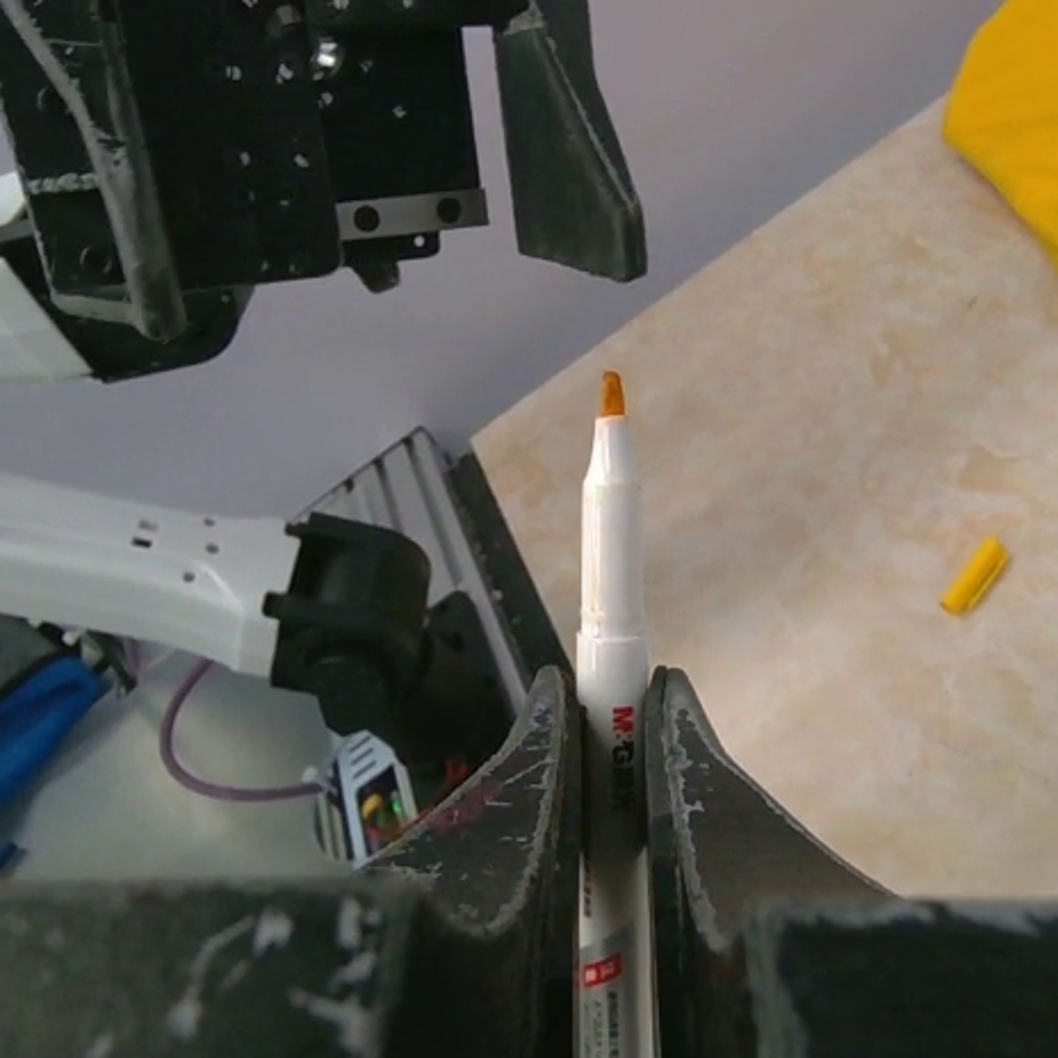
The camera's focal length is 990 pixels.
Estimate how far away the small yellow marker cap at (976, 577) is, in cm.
47.8
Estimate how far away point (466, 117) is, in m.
0.241
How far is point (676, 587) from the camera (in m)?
0.566
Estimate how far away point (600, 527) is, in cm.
13.2
